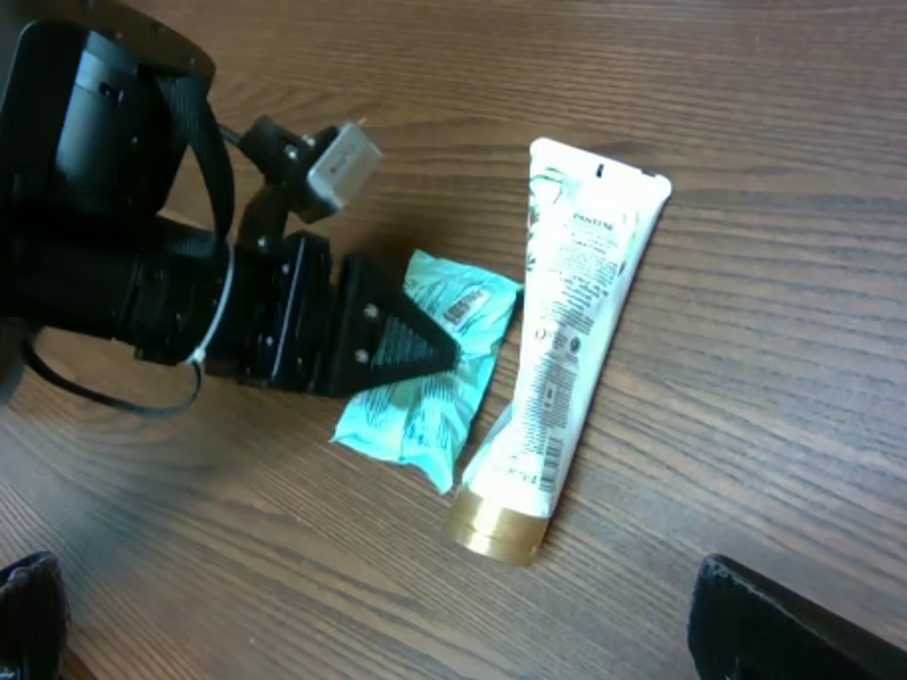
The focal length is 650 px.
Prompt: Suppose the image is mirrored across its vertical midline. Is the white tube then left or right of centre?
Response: Left.

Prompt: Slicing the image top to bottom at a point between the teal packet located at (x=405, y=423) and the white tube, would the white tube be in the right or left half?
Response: Right.

